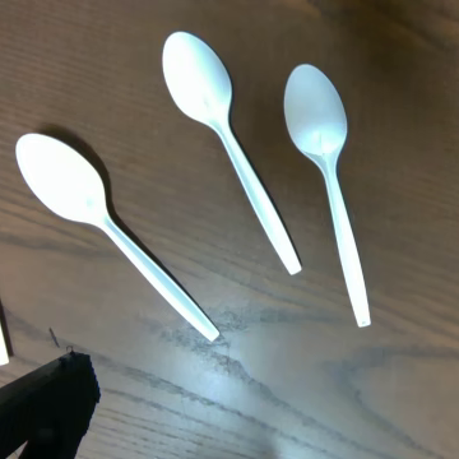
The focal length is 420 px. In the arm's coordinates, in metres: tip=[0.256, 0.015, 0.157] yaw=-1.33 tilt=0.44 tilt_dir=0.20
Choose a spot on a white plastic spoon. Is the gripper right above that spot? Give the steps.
White plastic spoon: pixel (60, 176)
Where the gripper would land: (276, 280)
Error right in the picture ≈ -0.134 m
Error up in the picture ≈ 0.065 m
Picture right, in the arm's axes = (cos(yaw), sin(yaw)) = (cos(-1.33), sin(-1.33)) = (0.238, -0.971)
Picture up, in the arm's axes = (-sin(yaw), cos(yaw)) = (0.971, 0.238)
Move = error right × picture right + error up × picture up = -0.134 × (0.238, -0.971) + 0.065 × (0.971, 0.238) = (0.031, 0.146) m
Target = tip + move = (0.256, 0.015) + (0.031, 0.146) = (0.287, 0.161) m
Length of the move = √(0.031² + 0.146²) = 0.149 m
Lined up (within 0.02 m)? 0.149 ≥ 0.02, so no
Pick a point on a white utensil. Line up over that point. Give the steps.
White utensil: pixel (199, 87)
Where the gripper would land: (276, 280)
Error right in the picture ≈ -0.049 m
Error up in the picture ≈ 0.121 m
Picture right, in the arm's axes = (cos(yaw), sin(yaw)) = (cos(-1.33), sin(-1.33)) = (0.238, -0.971)
Picture up, in the arm's axes = (-sin(yaw), cos(yaw)) = (0.971, 0.238)
Move = error right × picture right + error up × picture up = -0.049 × (0.238, -0.971) + 0.121 × (0.971, 0.238) = (0.106, 0.076) m
Target = tip + move = (0.256, 0.015) + (0.106, 0.076) = (0.362, 0.091) m
Length of the move = √(0.106² + 0.076²) = 0.130 m
Lined up before the move (within 0.02 m)? 0.130 ≥ 0.02, so no
